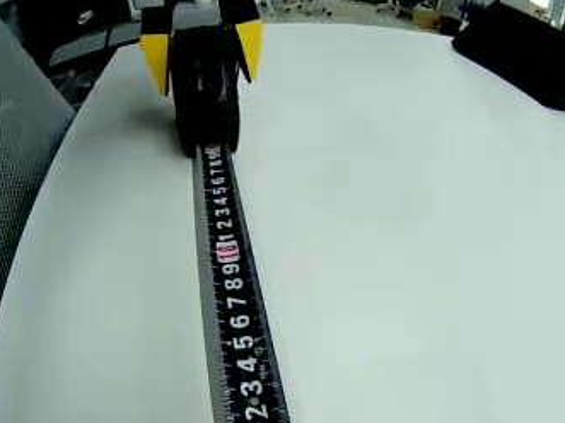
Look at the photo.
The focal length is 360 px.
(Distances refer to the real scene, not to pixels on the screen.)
Between point x=342, y=389 and point x=57, y=307, what's the distance? 0.148 m
Between point x=55, y=225 and point x=19, y=106, what's the distance? 0.161 m
Between point x=466, y=275 and point x=69, y=272, what's the distance? 0.224 m
Would you say point x=69, y=272 is behind point x=19, y=106, depth-wise, from the camera's view? (yes/no) No
What is the distance between the camera and point x=466, y=275? 0.183 m
Say whether point x=57, y=307 is located less than 0.07 m from the camera that shot this. (yes/no) No
